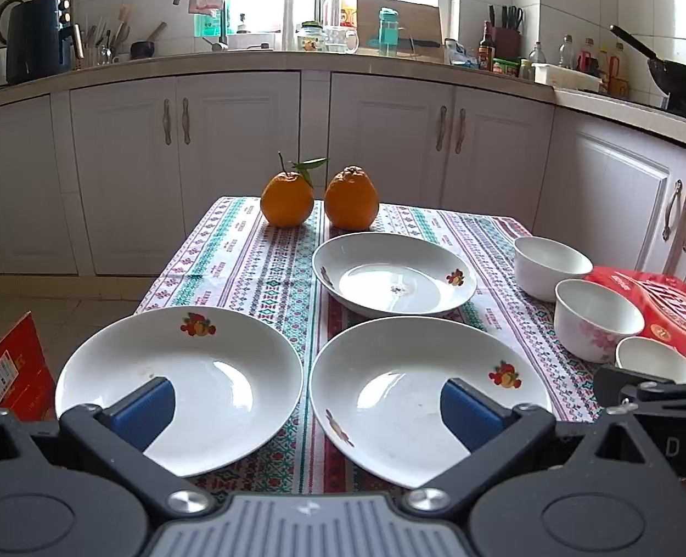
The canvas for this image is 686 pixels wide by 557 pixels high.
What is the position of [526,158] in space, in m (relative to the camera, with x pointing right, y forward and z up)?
(0.629, 1.252, 0.406)

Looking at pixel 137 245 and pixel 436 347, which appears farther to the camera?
pixel 137 245

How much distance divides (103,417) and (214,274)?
386 millimetres

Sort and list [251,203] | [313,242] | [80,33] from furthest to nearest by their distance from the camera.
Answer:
[80,33], [251,203], [313,242]

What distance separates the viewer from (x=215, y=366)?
32.3 centimetres

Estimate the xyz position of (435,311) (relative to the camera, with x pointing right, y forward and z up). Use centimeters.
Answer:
(8.7, 38.0, -3.1)

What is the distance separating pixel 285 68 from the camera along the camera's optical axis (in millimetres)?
1045

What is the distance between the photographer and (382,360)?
1.100ft

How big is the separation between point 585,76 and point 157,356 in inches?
59.15

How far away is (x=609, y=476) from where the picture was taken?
2.26 inches

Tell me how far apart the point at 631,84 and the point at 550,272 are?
149.4 centimetres

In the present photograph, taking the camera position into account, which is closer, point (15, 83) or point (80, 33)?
point (15, 83)

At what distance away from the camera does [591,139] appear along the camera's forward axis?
3.281 feet

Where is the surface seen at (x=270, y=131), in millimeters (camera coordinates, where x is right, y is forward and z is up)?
(-211, 1151, 439)

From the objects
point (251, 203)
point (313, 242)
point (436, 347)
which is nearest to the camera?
point (436, 347)

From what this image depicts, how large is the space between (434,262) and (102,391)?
0.391 m

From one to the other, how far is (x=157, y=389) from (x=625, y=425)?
0.133 m

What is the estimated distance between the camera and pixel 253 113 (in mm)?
1117

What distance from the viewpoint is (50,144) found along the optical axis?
105.3cm

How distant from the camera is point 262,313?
40.6 cm

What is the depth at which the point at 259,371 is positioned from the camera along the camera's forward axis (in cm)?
31.4

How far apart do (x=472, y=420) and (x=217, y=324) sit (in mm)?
273
